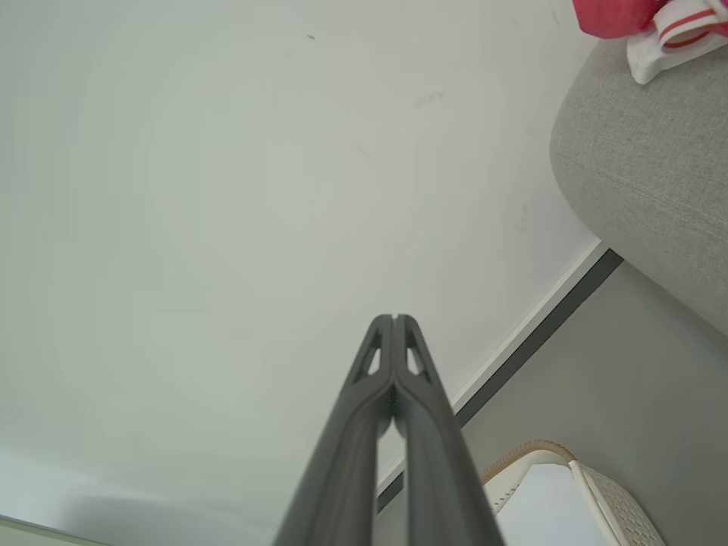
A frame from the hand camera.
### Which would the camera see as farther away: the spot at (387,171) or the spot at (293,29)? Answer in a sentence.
My answer is the spot at (387,171).

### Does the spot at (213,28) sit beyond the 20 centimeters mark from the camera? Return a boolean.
True

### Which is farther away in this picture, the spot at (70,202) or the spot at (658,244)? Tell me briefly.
Looks like the spot at (70,202).

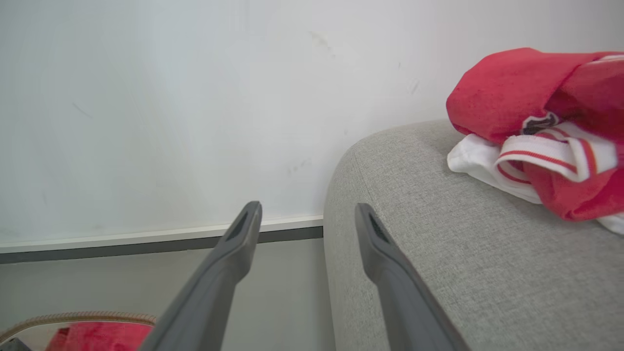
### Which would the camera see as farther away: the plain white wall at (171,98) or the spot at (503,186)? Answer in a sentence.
My answer is the plain white wall at (171,98).

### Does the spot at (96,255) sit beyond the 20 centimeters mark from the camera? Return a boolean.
True

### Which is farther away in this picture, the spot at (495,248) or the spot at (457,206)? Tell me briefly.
Looks like the spot at (457,206).

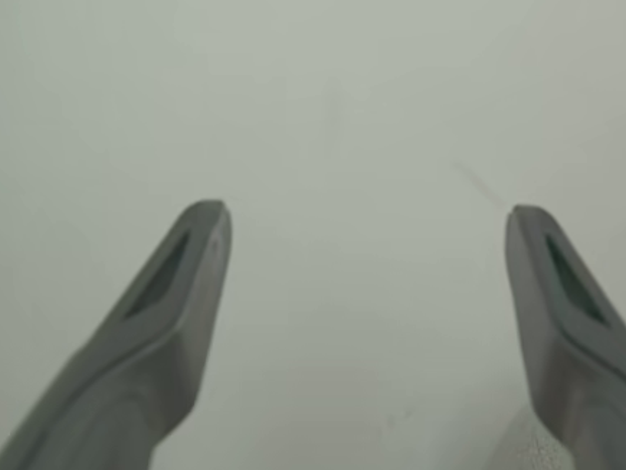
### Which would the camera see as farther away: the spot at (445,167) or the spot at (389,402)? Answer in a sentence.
My answer is the spot at (389,402).

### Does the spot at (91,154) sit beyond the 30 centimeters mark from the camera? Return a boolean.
True

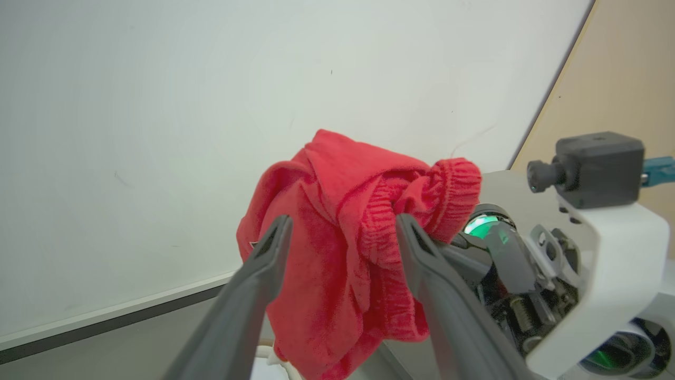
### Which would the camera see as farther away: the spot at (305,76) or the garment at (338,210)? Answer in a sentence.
My answer is the spot at (305,76).

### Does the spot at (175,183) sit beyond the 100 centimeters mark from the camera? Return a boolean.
False

